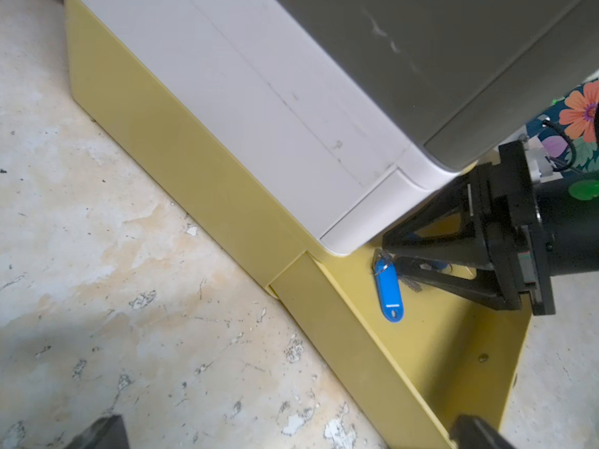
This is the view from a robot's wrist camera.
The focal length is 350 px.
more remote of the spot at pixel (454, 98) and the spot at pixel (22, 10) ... The spot at pixel (22, 10)
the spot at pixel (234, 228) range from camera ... 0.209 meters
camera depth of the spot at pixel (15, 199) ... 0.190 meters
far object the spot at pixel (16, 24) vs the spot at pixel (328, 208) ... The spot at pixel (16, 24)
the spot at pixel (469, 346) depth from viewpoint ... 0.279 meters
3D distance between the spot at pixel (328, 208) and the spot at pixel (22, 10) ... 0.260 meters
